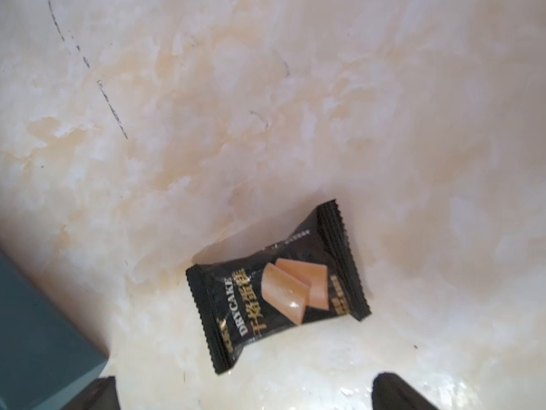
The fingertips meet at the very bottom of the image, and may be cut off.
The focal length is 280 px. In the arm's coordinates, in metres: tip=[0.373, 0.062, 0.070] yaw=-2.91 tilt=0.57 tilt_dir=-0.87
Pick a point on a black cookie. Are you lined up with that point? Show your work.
Black cookie: pixel (275, 288)
Spot straight below the gripper: (272, 344)
Gap right in the image ≈ 0.005 m
Gap up in the image ≈ 0.031 m
Image right, in the arm's axes = (cos(yaw), sin(yaw)) = (cos(-2.91), sin(-2.91)) = (-0.973, -0.230)
Image up, in the arm's axes = (-sin(yaw), cos(yaw)) = (0.230, -0.973)
Move = gap right × image right + gap up × image up = 0.005 × (-0.973, -0.230) + 0.031 × (0.230, -0.973) = (0.002, -0.031) m
Target = tip + move = (0.373, 0.062) + (0.002, -0.031) = (0.375, 0.031) m
Distance to move = √(0.002² + (-0.031)²) = 0.031 m
Lined up (within 0.02 m)? 0.031 ≥ 0.02, so no
